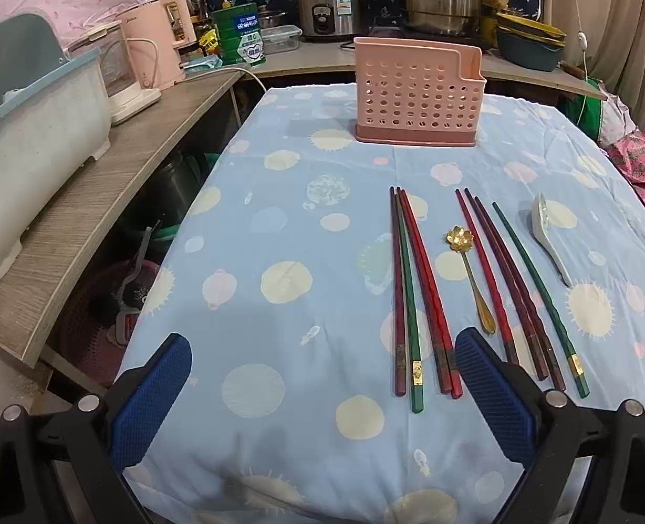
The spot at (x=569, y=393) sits 0.188 meters from the camera.
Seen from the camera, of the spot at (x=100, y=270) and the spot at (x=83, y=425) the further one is the spot at (x=100, y=270).
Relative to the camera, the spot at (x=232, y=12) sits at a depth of 0.616 meters.
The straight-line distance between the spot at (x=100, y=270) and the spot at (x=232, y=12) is 0.707 meters.
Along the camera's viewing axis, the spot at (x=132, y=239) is 0.638 meters out.
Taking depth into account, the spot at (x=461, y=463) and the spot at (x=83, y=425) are 0.216 meters apart.
